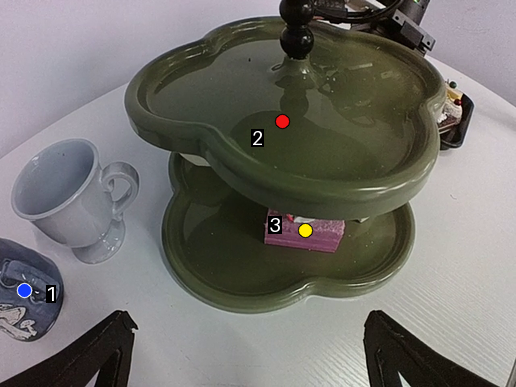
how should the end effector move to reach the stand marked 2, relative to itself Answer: Move the gripper 0.019 metres right, 0.056 metres up and 0.101 metres forward.
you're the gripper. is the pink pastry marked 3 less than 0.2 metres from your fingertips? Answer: Yep.
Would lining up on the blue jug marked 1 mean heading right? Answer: Nope.
